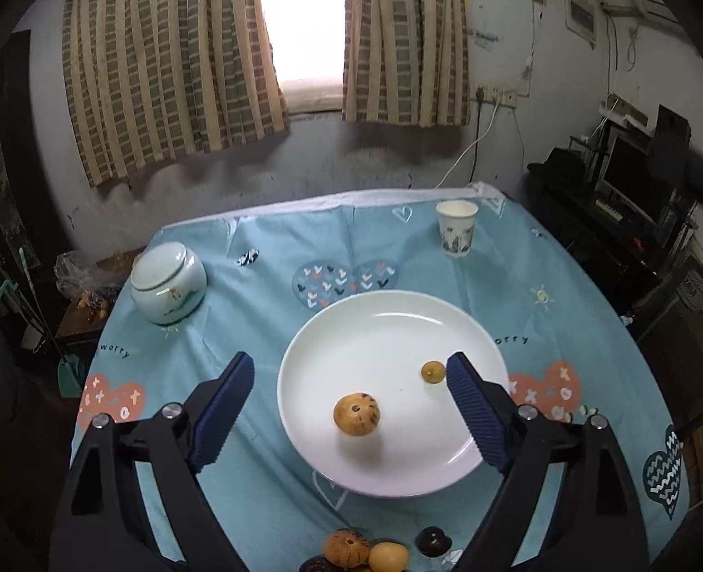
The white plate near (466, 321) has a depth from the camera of 0.331 m.
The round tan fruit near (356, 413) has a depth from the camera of 0.249 m.
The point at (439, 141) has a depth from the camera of 0.977 m.
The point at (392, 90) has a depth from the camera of 0.704 m.
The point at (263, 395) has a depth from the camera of 0.298 m.
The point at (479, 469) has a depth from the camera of 0.223 m.
